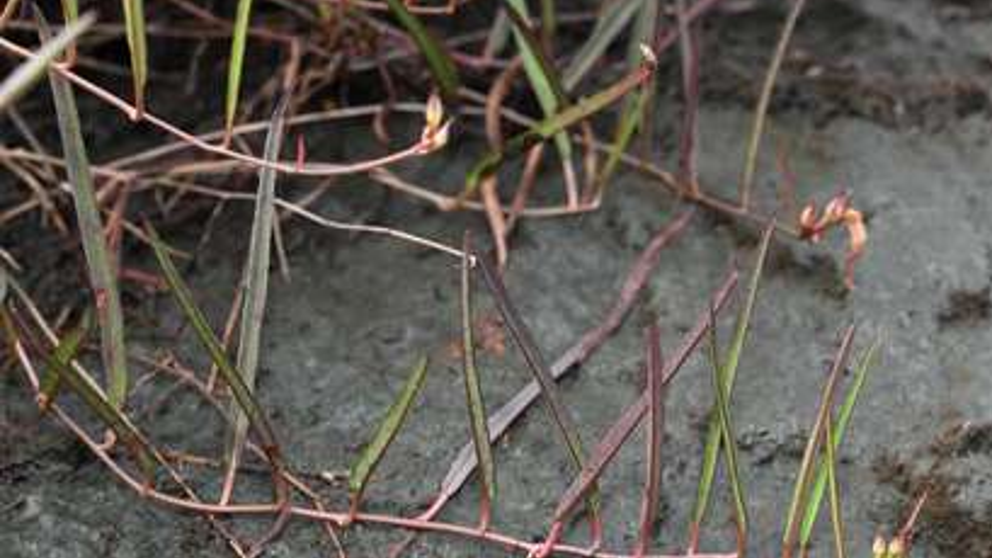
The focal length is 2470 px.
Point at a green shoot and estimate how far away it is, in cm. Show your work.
Pixel: (253, 292)
Opposite edges: (229, 496), (282, 107)
Span in pixels = √((282 - 229)² + (496 - 107)²) = 393 px
True span ≈ 6.0 cm
Distance from the camera = focal length · true span / span in pixels = 2470 · 6.0 / 393 = 37.7 cm
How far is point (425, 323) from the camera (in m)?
0.410
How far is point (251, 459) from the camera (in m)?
0.384
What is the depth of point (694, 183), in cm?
43.4
